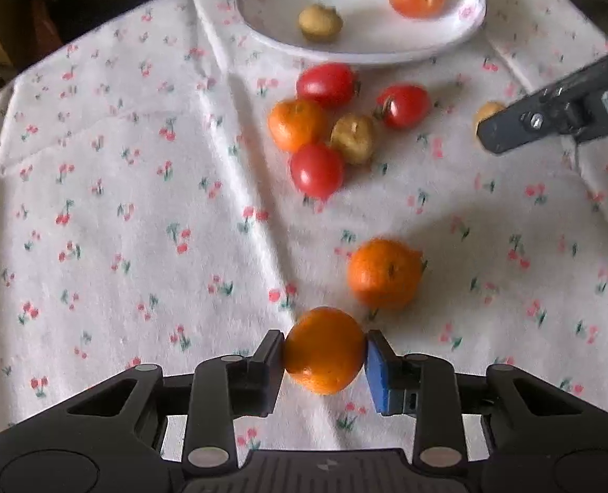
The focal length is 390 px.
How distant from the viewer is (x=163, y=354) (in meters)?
0.180

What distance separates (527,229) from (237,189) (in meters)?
0.160

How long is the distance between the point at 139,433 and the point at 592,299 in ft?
0.691

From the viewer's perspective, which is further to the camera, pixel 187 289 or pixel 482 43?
pixel 482 43

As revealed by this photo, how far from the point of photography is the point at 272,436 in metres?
0.161

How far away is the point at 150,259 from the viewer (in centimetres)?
20.1

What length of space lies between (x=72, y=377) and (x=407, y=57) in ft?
0.840

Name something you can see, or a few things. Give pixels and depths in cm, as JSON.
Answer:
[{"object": "orange", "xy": [325, 350], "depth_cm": 13.7}]

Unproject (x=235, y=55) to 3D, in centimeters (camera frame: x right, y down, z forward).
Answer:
(-5.1, -13.8, 25.9)

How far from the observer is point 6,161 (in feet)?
0.804

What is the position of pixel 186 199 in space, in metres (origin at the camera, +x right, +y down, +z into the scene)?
(-0.066, -0.026, 0.214)

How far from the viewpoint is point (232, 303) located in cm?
18.8

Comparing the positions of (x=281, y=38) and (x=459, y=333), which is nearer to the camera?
(x=459, y=333)

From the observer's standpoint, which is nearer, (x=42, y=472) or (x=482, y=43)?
(x=42, y=472)

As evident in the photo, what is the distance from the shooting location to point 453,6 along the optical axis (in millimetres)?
243

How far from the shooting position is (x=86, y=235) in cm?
21.1

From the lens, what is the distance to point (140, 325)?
187 mm

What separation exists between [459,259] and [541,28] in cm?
23.5
